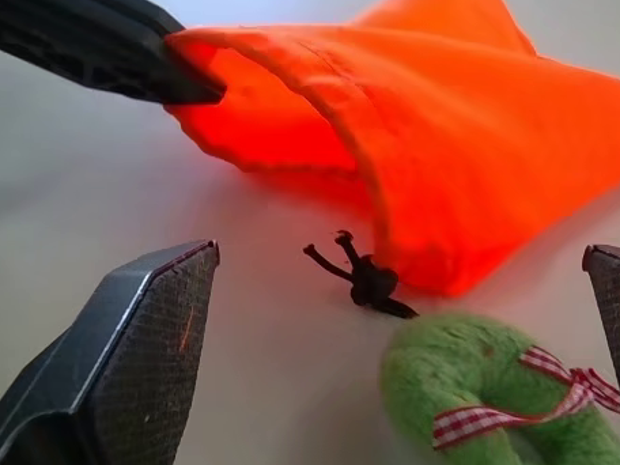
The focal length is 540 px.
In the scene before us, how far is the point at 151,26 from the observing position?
173 millimetres

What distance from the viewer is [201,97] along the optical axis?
18.4 centimetres

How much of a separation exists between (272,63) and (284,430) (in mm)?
106

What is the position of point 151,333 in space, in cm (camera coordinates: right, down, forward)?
(-2.1, 1.3, 7.3)

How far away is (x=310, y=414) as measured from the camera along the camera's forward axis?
15.0 cm

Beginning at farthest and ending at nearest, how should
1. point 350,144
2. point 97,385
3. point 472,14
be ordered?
point 472,14
point 350,144
point 97,385

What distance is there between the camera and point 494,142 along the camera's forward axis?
0.197 meters

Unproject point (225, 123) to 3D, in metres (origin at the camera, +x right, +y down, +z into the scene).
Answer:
(-0.030, -0.039, 0.195)

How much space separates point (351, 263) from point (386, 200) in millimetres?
35

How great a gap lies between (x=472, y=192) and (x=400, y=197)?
3.3 cm

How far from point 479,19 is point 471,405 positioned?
0.231 m

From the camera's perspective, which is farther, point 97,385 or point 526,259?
point 526,259

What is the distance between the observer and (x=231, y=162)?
202 mm

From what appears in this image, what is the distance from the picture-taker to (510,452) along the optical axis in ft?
0.409

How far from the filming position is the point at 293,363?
160mm

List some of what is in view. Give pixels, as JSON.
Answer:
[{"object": "green fuzzy ring", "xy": [514, 460]}]

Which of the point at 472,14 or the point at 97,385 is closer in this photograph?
the point at 97,385

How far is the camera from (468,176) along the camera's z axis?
7.09 inches
